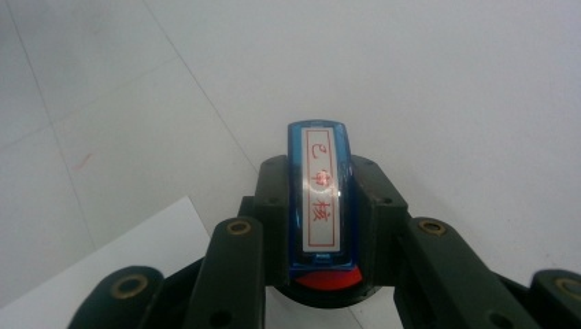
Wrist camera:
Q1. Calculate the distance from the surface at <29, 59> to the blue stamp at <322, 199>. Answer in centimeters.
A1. 24.6 cm

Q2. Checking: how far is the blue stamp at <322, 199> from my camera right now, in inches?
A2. 3.4 in

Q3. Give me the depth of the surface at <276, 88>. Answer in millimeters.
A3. 185 mm

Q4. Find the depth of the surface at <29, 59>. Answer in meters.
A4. 0.211 m

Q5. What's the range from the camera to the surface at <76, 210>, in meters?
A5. 0.162 m

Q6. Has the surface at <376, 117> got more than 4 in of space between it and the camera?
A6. yes

